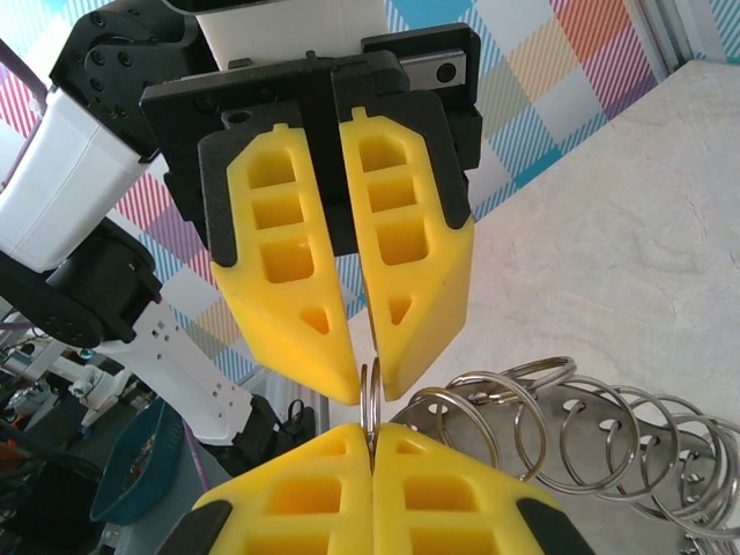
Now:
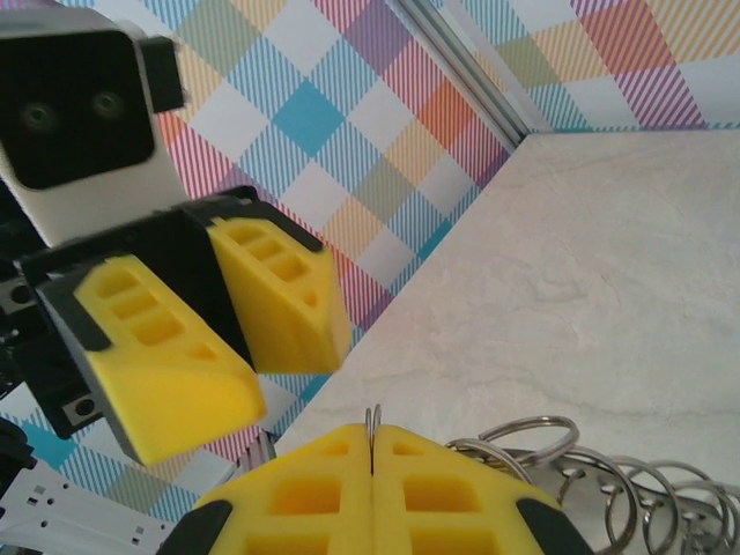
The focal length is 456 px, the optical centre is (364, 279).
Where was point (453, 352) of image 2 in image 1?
[527, 295]
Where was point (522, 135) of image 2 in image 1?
[681, 60]
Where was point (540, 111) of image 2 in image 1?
[719, 31]
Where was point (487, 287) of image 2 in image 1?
[584, 234]
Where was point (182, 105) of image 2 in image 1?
moved
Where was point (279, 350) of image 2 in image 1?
moved
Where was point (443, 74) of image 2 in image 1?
out of view
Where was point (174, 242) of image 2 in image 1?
moved
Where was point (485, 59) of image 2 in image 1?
out of view
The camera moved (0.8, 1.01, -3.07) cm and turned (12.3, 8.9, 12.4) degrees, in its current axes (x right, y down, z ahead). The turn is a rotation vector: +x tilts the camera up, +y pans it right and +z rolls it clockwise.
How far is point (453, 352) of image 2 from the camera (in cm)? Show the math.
In image 1: (527, 295)
Lens distortion: small
Without the rotation = (527, 295) rotated by (-12.3, -8.9, -12.4) degrees = (464, 364)
Parallax in y = 364 - 352 = 12 px
Pixels from centre = 364 - 279 = 85 px
Depth = (focal length * move down - pixels from centre * move ahead) / parallax = (456 * 1.01 - 85 * (-3.07)) / 12 = (460.56 - (-260.95)) / 12 = 721.51 / 12 = 60.1 cm
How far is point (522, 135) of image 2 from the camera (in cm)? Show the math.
In image 1: (681, 60)
Lens distortion: small
Without the rotation = (681, 60) rotated by (-12.3, -8.9, -12.4) degrees = (531, 137)
Parallax in x = 531 - 522 = 9 px, too small to triangulate
Depth by eye ≈ 83.3 cm
